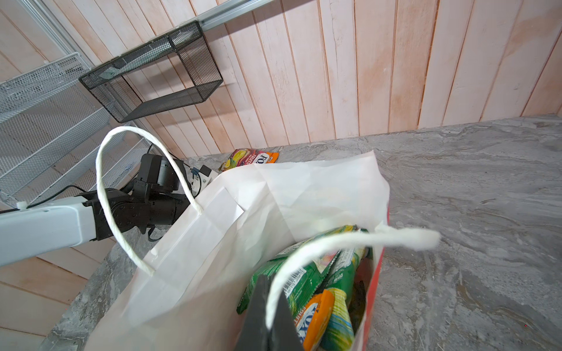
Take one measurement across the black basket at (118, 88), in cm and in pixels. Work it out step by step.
True size: about 34.0 cm
Edge pixels: (104, 106), (211, 54)
Apparent size = sqrt((211 - 104)^2 + (106 - 54)^2) = 119 px
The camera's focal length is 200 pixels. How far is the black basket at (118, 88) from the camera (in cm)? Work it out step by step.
Depth = focal length * true size / apparent size = 200 * 34.0 / 119 = 57.1 cm
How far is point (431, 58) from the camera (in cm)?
41.4
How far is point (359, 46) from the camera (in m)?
0.435
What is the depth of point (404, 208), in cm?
38.7
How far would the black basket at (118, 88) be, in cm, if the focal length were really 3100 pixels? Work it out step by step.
Depth = focal length * true size / apparent size = 3100 * 34.0 / 119 = 885.7 cm
